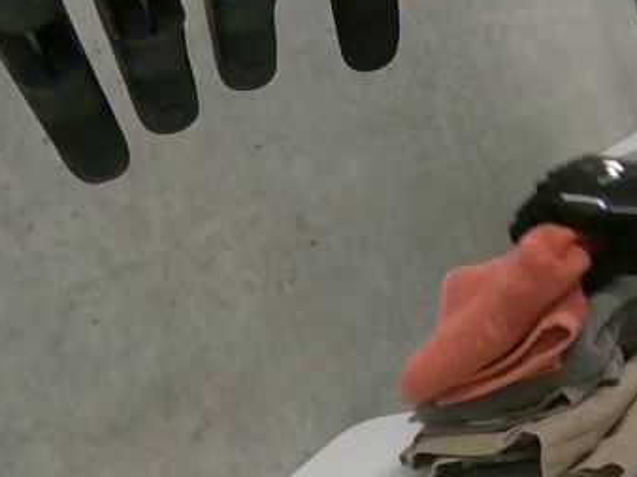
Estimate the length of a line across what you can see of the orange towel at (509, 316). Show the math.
Real size ≈ 17.6 cm
Edge pixels: (403, 371), (580, 281)
Size in pixels = sqrt((580 - 403)^2 + (371 - 281)^2) = 199 px
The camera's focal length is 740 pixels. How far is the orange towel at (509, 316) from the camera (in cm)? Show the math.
Depth = focal length * real size / size in pixels = 740 * 17.6 / 199 = 65.4 cm
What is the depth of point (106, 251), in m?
0.763
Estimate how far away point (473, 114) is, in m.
1.444
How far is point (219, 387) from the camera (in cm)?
84.6
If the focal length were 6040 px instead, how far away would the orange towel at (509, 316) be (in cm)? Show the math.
Depth = focal length * real size / size in pixels = 6040 * 17.6 / 199 = 534.2 cm
